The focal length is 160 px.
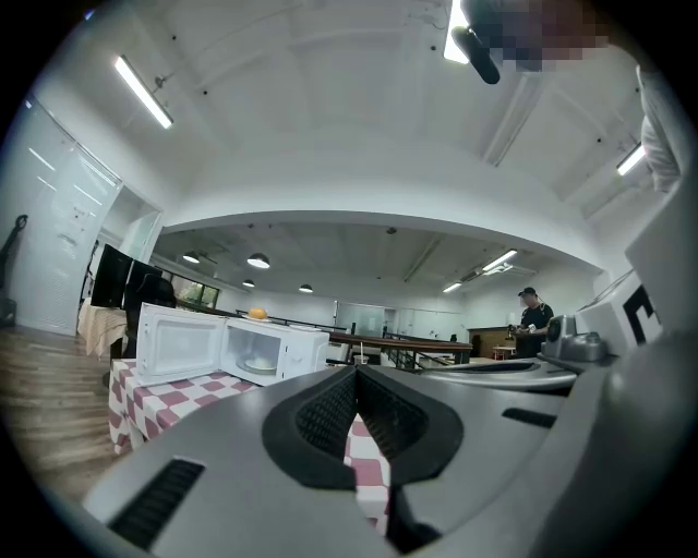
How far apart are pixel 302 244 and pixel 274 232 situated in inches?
32.26

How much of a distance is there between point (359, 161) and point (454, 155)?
1.268 metres

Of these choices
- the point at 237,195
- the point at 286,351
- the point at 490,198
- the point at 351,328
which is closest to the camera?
the point at 286,351

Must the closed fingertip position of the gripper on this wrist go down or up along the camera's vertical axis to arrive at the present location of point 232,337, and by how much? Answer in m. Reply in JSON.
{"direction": "down", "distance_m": 0.200}

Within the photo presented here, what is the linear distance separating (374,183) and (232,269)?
18.514 feet

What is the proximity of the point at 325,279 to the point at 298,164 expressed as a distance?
418.9 cm

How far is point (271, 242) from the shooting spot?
13.785 feet

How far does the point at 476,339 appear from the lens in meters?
4.998

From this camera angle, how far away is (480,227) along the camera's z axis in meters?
1.384

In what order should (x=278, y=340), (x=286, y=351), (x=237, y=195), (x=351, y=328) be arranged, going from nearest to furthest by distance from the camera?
1. (x=286, y=351)
2. (x=278, y=340)
3. (x=237, y=195)
4. (x=351, y=328)

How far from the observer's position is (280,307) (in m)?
5.550

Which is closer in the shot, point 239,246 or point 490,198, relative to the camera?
point 490,198

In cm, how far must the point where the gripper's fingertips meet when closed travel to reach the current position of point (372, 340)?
102.0

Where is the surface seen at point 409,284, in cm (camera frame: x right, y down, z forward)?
(199.1, 7.6, 552.9)

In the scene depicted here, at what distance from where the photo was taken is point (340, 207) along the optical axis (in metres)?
1.558

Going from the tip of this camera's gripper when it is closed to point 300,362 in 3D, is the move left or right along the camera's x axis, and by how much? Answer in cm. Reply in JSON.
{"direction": "left", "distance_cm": 18.4}

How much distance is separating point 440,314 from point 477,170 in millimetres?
4721

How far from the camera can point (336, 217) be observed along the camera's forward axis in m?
1.647

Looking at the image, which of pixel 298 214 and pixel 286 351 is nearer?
pixel 286 351

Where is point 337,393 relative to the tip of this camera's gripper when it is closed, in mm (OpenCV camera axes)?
(-16, 10, -26)

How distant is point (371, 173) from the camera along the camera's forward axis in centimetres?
163.3

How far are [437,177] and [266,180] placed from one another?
6.905 feet

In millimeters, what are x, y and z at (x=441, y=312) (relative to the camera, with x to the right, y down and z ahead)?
(3090, 1023, 5271)

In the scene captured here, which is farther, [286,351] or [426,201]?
[426,201]

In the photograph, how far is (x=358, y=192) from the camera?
1.587m

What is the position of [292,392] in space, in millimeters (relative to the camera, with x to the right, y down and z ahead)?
(-28, 53, 68)

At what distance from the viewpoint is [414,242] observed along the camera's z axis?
3.700 m
